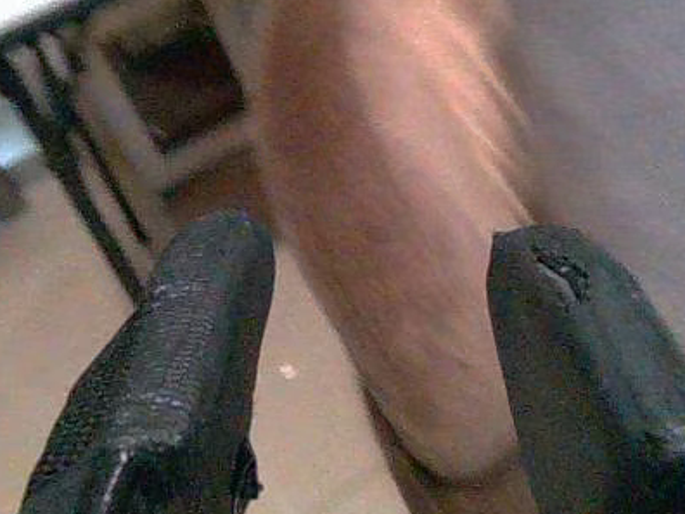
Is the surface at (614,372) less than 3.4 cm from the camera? nope
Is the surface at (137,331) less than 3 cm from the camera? nope
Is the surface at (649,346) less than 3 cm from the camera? nope
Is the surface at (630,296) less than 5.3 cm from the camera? nope
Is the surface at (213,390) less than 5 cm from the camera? nope
